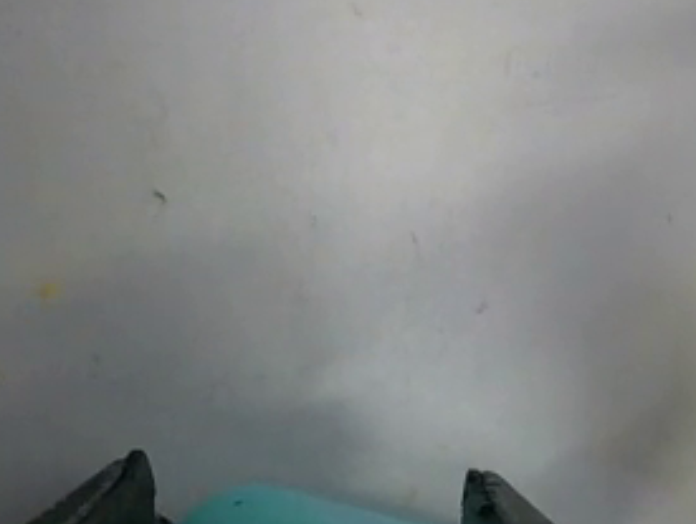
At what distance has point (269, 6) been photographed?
0.161m

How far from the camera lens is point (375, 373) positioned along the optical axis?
0.189 m

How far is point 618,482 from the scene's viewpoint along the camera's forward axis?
0.846ft

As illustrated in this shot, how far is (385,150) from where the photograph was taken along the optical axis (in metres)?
0.183

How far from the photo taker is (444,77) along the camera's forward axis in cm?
19.0

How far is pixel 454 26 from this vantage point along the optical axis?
0.190m

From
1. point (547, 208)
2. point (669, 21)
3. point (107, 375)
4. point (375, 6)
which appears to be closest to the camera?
point (107, 375)

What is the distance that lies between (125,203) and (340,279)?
0.046 metres

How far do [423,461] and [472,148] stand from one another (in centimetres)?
6.4

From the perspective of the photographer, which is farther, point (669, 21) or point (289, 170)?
point (669, 21)

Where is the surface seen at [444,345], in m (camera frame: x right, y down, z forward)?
(0.020, 0.017, 0.202)

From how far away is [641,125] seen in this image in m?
0.239

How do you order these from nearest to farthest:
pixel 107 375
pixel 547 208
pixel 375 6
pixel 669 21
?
pixel 107 375, pixel 375 6, pixel 547 208, pixel 669 21

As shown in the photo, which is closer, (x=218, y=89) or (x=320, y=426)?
(x=218, y=89)

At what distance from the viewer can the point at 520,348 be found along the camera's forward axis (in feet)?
0.720

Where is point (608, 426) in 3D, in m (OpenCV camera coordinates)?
(0.066, 0.042, 0.250)

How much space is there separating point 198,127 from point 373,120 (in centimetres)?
3.7

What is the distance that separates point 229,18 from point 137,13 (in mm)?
16

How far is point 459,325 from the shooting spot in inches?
8.02

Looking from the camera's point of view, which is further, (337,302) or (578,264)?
(578,264)

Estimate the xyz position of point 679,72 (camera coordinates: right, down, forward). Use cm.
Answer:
(8.1, -4.6, 24.6)

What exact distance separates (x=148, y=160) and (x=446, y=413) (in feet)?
0.290

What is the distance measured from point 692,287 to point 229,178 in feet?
0.514
